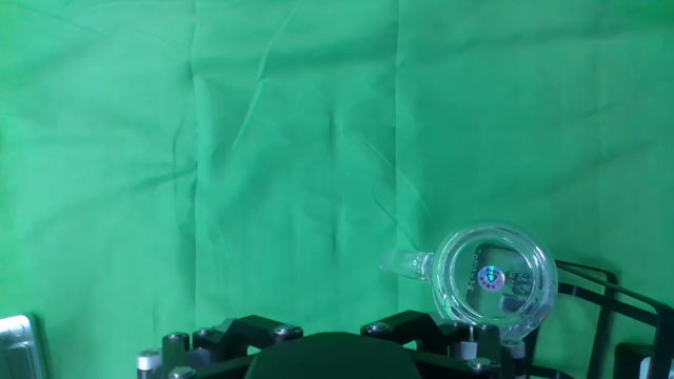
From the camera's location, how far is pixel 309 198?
0.424 metres

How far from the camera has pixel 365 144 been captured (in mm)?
425

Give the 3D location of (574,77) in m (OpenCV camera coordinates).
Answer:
(0.208, -0.096, 0.425)

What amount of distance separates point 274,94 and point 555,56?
9.92 inches

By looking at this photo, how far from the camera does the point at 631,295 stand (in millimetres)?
419

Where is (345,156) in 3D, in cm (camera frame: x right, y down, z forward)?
(0.5, -2.6, 42.4)

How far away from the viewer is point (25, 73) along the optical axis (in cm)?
41.4

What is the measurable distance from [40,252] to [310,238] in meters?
0.235

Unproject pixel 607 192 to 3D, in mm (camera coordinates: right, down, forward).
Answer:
(238, 6, 427)

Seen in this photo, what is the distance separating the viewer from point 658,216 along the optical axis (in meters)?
0.427

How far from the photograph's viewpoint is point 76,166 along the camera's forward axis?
1.371 ft

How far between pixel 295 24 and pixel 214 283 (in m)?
0.240

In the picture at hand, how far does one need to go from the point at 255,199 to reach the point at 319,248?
2.85 inches

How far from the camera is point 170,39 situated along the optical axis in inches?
16.51

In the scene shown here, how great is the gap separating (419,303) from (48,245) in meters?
0.330

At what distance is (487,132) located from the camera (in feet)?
1.396

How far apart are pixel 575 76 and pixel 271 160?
0.281 metres

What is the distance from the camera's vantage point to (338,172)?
424 millimetres
